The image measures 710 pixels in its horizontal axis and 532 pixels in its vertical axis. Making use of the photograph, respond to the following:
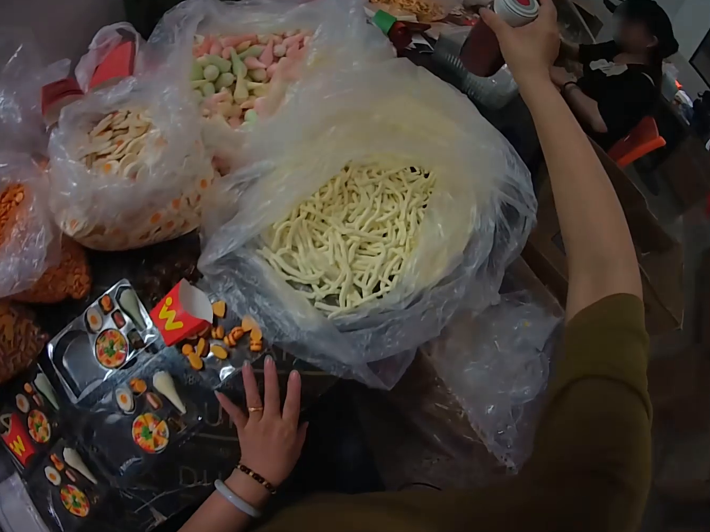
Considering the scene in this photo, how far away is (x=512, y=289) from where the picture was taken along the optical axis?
2.735 feet

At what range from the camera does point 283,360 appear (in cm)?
42.0

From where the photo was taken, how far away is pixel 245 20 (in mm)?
442

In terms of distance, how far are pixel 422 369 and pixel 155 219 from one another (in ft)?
1.84

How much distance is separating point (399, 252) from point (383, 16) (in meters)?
0.62

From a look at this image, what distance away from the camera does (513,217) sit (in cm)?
53.5

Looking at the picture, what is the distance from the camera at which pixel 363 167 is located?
516 millimetres

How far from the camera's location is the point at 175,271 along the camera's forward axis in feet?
1.36

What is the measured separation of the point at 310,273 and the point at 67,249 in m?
0.38

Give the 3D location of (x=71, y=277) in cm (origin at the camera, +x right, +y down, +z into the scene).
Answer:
(-43.1, 2.1, 35.7)

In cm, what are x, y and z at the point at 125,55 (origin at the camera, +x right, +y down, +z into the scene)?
(-41.9, -39.8, 39.6)

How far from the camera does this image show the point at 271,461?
1.070 ft

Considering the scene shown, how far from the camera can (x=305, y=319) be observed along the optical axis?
0.42 meters

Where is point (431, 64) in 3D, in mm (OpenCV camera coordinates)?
(206, -506, 693)

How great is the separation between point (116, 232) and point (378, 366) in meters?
0.41

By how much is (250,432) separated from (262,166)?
349 mm

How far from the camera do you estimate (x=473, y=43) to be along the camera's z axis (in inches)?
14.57
